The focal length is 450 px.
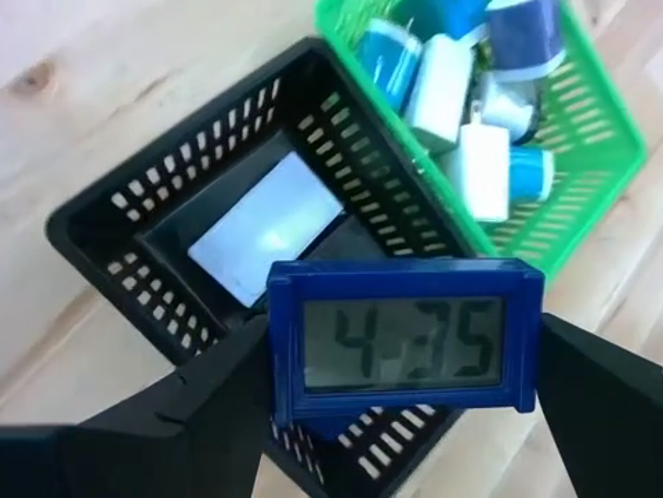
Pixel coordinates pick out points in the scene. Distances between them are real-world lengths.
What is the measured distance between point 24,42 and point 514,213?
238 millimetres

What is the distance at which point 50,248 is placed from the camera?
0.183 metres

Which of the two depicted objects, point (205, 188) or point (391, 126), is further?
point (205, 188)

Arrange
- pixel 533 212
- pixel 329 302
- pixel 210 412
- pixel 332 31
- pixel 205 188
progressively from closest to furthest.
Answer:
pixel 210 412 < pixel 329 302 < pixel 332 31 < pixel 205 188 < pixel 533 212

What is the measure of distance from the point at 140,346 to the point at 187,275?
3.5 centimetres

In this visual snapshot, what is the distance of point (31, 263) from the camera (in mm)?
182

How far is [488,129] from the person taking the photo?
205 millimetres

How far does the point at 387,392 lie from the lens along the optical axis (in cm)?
9.8

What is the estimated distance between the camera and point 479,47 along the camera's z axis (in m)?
0.213

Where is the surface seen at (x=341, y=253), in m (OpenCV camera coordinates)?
(0.005, 0.002, 0.217)

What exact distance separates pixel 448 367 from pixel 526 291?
24mm

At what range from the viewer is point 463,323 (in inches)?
3.77

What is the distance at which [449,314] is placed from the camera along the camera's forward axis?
9.5 centimetres

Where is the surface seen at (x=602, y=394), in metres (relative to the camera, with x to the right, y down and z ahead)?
(0.046, 0.025, 0.072)

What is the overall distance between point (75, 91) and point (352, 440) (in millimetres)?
187

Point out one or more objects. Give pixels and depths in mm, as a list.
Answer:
- dark-blue rectangular digital clock (401,340): 97 mm
- black slotted plastic basket (130,228): 182 mm

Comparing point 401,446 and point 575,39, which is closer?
point 401,446

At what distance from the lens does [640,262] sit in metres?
0.298
